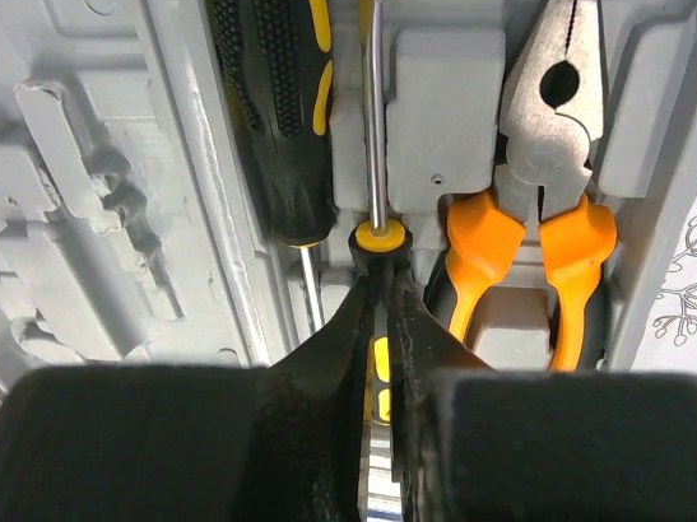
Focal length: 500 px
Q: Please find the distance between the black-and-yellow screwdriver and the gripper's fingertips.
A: Looks like 8.2cm.
